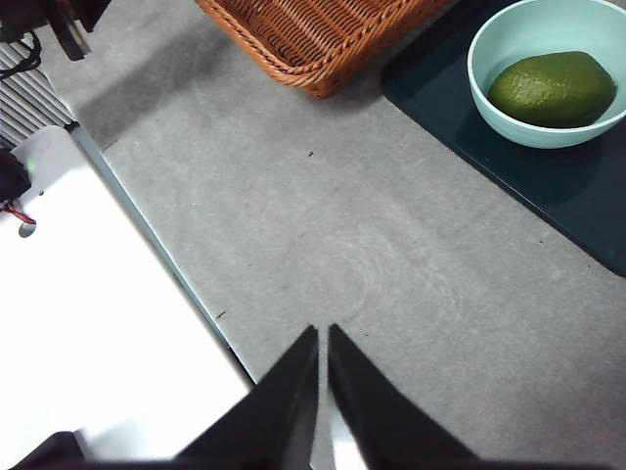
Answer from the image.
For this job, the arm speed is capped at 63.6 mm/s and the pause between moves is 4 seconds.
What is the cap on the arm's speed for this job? The arm's speed is capped at 63.6 mm/s.
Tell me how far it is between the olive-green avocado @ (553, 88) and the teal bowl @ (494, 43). 2.6 inches
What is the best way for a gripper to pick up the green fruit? Grip it gently around its sides so that it doesn't bruise or slip.
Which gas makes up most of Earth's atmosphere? Nitrogen makes up most of Earth's atmosphere.
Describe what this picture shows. A gripper's view of a grey surface with a brown wicker basket and a dark tray holding a pale teal bowl with a green avocado inside.
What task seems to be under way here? Picking or placing an avocado
